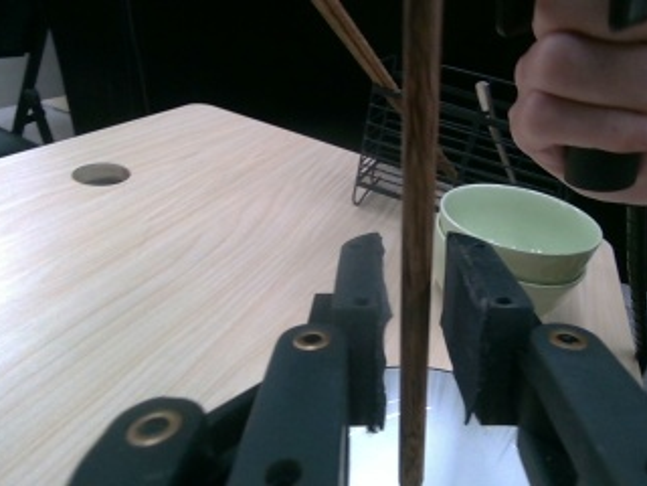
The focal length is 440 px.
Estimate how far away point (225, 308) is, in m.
0.312
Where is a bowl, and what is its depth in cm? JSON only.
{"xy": [544, 235], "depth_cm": 37.3}
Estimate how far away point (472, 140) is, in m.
0.418
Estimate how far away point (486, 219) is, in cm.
38.2
